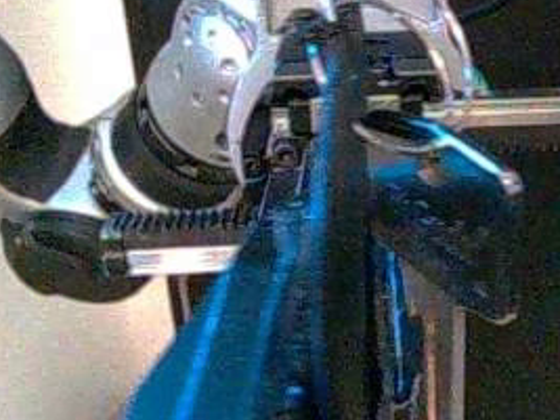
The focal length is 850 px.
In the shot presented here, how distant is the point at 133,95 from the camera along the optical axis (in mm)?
345

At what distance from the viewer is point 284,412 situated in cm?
7.1

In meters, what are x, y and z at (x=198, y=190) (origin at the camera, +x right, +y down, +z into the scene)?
(-0.030, -0.008, 0.339)

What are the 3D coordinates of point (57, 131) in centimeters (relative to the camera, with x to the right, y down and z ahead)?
(-9.5, -3.5, 38.9)

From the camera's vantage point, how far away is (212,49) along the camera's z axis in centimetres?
28.9

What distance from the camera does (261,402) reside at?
0.071 meters

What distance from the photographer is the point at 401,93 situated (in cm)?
15.9

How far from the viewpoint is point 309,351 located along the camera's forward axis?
0.248ft

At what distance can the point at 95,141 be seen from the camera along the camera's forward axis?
365 mm

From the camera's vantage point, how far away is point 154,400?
74mm

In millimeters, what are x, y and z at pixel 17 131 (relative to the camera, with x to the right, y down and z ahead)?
(-106, -34, 372)

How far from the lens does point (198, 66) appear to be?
0.297m
